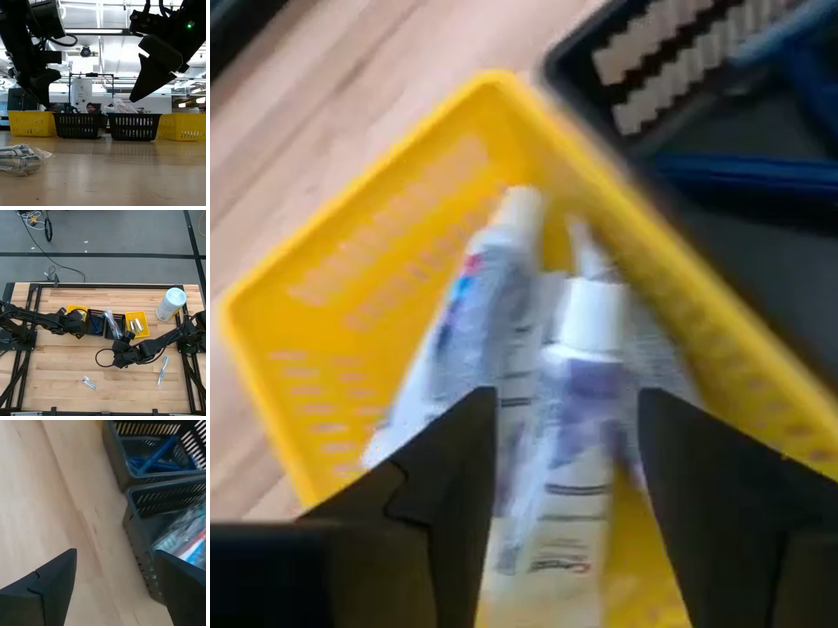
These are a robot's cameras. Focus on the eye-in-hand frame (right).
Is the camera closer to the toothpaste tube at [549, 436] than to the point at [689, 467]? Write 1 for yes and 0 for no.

0

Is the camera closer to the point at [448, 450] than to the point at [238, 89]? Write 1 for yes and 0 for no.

1

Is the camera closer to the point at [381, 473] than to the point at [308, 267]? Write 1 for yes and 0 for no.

1

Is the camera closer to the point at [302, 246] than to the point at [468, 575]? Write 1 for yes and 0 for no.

0

